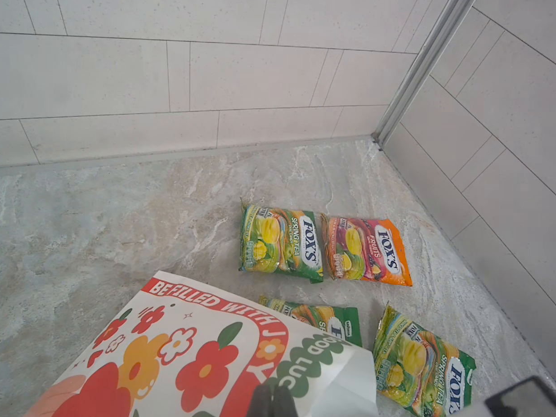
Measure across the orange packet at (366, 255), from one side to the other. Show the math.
Real size: about 11.7 cm
Edges: (365, 280), (369, 219)
Size in pixels = sqrt((369 - 365)^2 + (280 - 219)^2) = 61 px
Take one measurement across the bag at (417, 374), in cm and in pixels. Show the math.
Real size: about 11.9 cm
Edges: (399, 404), (440, 338)
Size in pixels = sqrt((440 - 399)^2 + (404 - 338)^2) = 78 px
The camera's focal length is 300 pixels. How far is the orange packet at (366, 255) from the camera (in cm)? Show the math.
Depth = focal length * real size / size in pixels = 300 * 11.7 / 61 = 57.5 cm
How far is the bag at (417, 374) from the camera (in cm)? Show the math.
Depth = focal length * real size / size in pixels = 300 * 11.9 / 78 = 45.8 cm
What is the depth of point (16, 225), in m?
0.458
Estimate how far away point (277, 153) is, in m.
0.681
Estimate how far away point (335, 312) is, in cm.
47.3
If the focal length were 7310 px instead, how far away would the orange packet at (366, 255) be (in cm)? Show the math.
Depth = focal length * real size / size in pixels = 7310 * 11.7 / 61 = 1402.1 cm
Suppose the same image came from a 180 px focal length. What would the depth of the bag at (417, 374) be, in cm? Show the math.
Depth = focal length * real size / size in pixels = 180 * 11.9 / 78 = 27.5 cm
